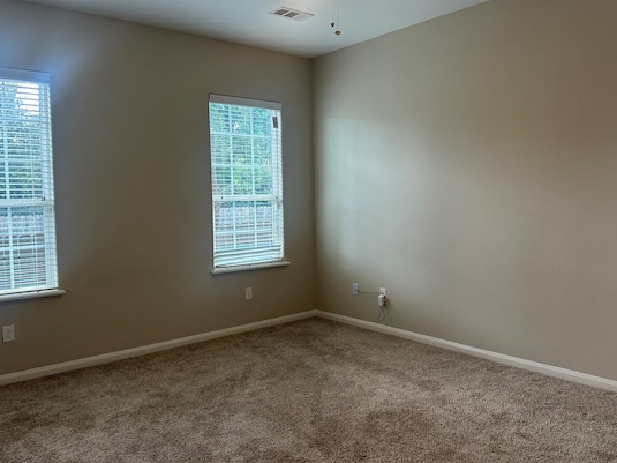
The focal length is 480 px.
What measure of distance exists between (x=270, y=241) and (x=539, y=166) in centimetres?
259

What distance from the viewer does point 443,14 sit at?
382 centimetres

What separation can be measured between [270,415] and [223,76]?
3007 mm

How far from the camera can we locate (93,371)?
3667 mm

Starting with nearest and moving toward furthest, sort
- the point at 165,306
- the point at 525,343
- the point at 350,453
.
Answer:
1. the point at 350,453
2. the point at 525,343
3. the point at 165,306

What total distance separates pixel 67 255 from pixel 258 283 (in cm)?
177

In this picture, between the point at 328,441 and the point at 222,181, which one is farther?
the point at 222,181

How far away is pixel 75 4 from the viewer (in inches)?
137

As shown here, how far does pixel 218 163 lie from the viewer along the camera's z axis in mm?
4458

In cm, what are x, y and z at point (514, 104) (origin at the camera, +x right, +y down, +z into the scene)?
(151, -93, 347)

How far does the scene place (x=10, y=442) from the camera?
2616mm

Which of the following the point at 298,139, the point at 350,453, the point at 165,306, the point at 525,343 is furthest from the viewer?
the point at 298,139

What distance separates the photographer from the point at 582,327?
3.21 m

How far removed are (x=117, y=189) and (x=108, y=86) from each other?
823 mm

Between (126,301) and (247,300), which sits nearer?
(126,301)

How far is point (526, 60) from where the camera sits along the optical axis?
11.1 feet

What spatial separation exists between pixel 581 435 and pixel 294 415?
1.55 meters

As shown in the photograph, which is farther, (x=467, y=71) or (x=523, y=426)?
(x=467, y=71)

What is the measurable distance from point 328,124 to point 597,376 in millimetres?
3220

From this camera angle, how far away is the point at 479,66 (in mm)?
3655

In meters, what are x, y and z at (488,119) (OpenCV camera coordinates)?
(1.37, -0.85, 3.63)

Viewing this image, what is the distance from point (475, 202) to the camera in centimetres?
375

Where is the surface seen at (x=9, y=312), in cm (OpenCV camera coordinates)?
(-211, 57, 343)
